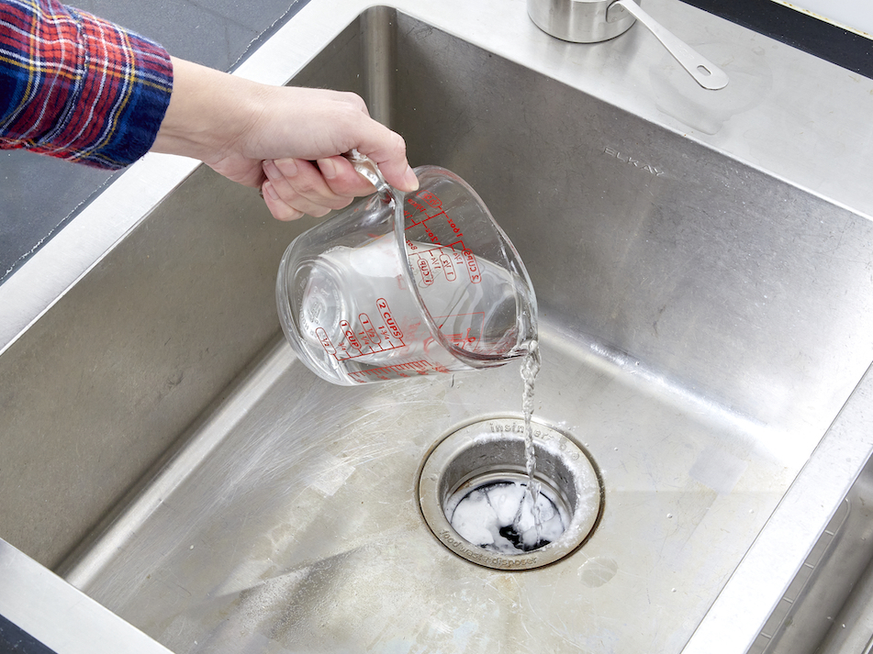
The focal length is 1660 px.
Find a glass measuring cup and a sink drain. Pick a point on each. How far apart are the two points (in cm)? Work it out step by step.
Glass measuring cup: pixel (407, 286), depth ≈ 80.5 cm
Sink drain: pixel (501, 500), depth ≈ 103.3 cm
Gap in the image plane ≈ 14.0 cm
Depth gap = 103.3 − 80.5 = 22.8 cm
Distance = √(gap in the image plane² + depth gap²) = √(14.0² + 22.8²) = 26.8 cm
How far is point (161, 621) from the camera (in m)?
0.950
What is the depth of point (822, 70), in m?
0.963
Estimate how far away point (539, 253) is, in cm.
105.1
